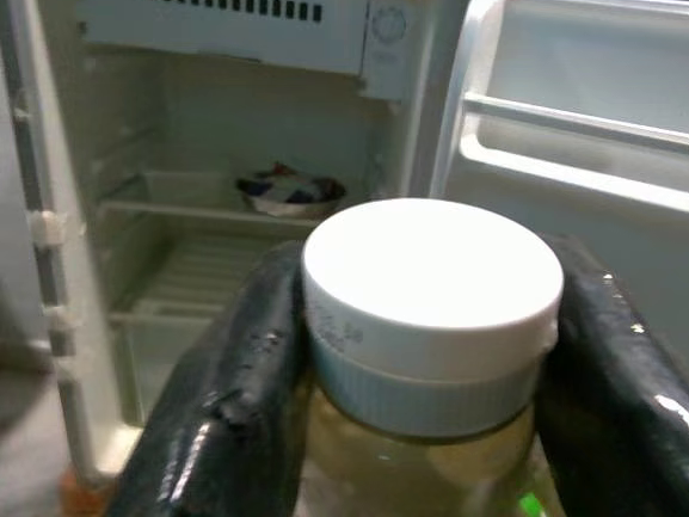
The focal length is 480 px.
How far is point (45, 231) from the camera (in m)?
0.541
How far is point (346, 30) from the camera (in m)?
0.550
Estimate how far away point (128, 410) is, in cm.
75.4
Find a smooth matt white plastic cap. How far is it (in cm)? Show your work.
Location: (434, 295)
Opposite edges: (307, 318), (555, 318)
Apparent span = 555 - 307 = 248 px
Physical span ~ 3.4 cm
Depth = focal length * physical span / apparent span = 480 * 3.4 / 248 = 6.6 cm
